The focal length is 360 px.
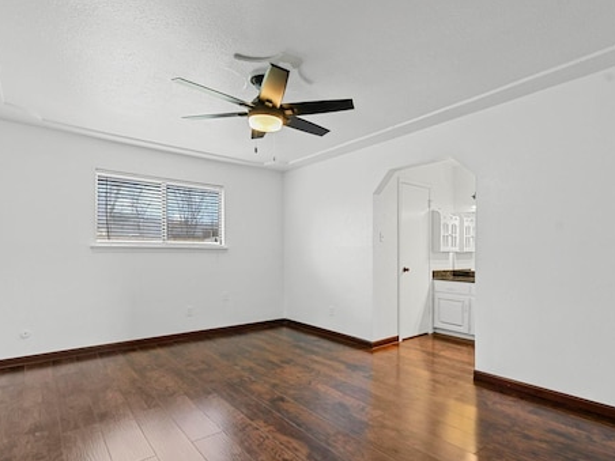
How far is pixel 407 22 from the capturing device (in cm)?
216

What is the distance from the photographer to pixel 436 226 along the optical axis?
516 centimetres

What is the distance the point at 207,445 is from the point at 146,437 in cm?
43

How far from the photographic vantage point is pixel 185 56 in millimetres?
2567

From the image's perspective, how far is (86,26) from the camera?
2309mm

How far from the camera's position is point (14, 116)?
3774 millimetres

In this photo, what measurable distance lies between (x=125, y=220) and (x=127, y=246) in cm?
34

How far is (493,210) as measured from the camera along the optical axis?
3.14 m

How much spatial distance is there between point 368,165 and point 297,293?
89.9 inches

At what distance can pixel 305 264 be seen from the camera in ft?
17.9

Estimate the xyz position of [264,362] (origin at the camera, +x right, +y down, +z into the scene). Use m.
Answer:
(-0.45, 1.42, 3.78)

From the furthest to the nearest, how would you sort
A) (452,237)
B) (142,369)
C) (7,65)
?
1. (452,237)
2. (142,369)
3. (7,65)

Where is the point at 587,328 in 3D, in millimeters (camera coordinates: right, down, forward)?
(2094, 734, 2511)

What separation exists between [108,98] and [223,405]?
2.76 m

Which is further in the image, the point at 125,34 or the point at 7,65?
the point at 7,65

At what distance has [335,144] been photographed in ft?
14.7

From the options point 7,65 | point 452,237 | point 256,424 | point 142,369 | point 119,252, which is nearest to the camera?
point 256,424

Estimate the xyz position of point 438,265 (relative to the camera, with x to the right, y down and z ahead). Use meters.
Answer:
(2.00, 0.55, 5.28)

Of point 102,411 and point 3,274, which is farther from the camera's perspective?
point 3,274

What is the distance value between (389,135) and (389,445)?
10.2 ft

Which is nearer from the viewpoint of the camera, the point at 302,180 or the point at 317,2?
the point at 317,2

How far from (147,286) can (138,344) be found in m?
0.72

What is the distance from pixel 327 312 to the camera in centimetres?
499
